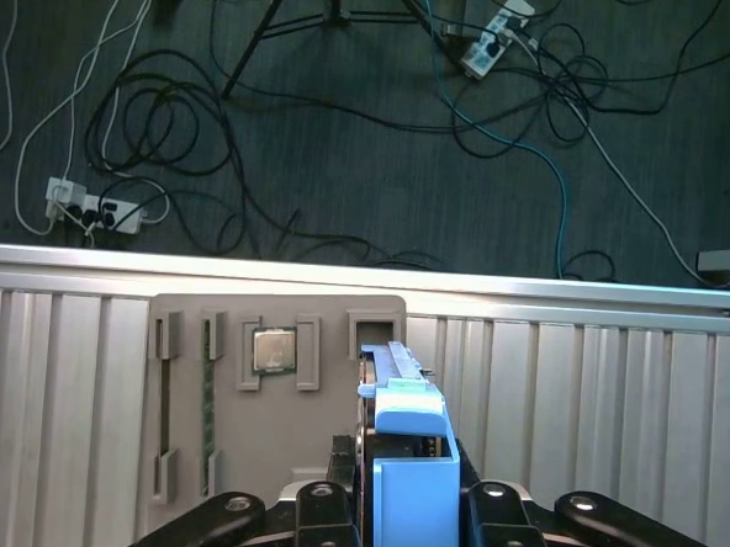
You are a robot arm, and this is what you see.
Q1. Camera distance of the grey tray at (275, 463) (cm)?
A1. about 39.7 cm

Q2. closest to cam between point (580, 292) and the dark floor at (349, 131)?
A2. point (580, 292)

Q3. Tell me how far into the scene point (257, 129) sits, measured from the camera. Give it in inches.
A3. about 49.4 in

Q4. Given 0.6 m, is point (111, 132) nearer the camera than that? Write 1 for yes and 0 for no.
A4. 0

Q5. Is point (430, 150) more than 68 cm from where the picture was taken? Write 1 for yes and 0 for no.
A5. 1

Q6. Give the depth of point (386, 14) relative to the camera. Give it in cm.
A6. about 125.5 cm

